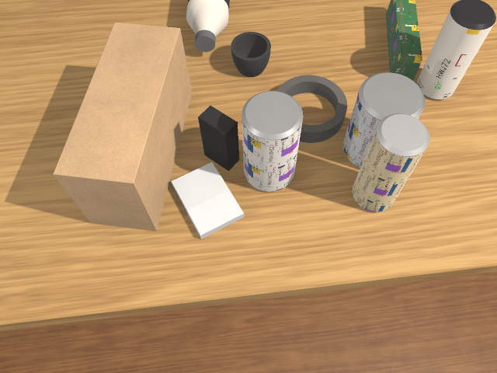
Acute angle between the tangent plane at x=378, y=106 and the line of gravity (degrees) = 90
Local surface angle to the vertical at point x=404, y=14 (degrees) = 90
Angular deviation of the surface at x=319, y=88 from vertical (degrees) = 0
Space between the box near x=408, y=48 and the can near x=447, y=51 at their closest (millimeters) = 6
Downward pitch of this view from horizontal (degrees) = 61
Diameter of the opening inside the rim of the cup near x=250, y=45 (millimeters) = 47
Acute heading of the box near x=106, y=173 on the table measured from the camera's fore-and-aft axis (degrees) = 9
